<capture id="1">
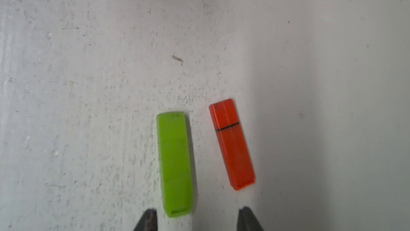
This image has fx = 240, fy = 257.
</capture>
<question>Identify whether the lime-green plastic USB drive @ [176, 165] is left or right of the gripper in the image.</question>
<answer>Left.</answer>
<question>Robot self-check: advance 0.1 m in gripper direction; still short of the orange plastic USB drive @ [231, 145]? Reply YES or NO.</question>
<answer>NO.</answer>
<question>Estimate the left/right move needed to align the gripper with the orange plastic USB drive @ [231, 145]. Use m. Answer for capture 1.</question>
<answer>Right 0.022 m.</answer>
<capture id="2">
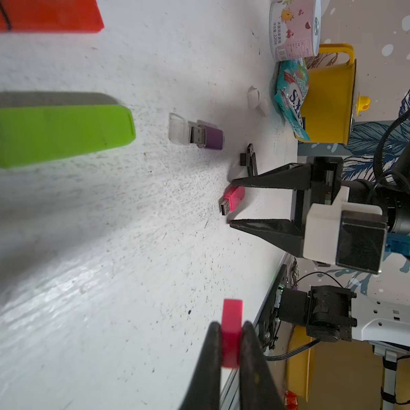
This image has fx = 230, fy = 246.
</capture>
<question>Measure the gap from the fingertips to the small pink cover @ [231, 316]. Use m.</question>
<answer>Approximately 0.006 m.</answer>
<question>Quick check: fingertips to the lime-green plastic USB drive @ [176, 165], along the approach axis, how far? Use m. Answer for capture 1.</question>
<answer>Approximately 0.046 m.</answer>
